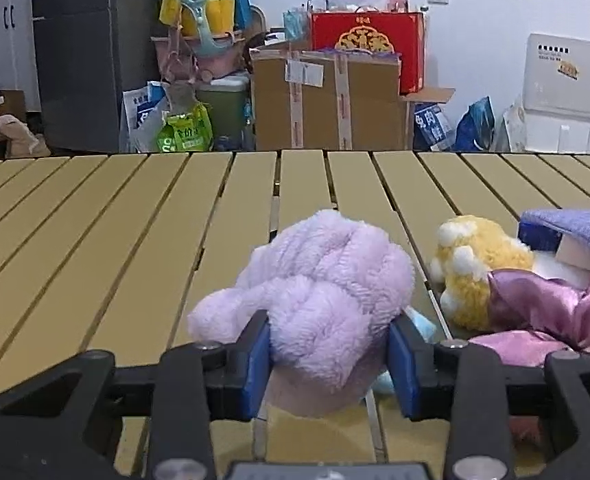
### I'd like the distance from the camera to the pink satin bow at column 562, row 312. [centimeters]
Roughly 22.5 cm

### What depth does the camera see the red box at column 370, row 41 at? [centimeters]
Roughly 165.0 cm

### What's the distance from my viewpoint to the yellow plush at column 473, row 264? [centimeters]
Roughly 30.0 cm

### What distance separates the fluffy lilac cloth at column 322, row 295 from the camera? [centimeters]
Roughly 14.8 cm

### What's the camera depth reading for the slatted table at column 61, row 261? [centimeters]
Roughly 41.7 cm

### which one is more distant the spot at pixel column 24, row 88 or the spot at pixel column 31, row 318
The spot at pixel column 24, row 88

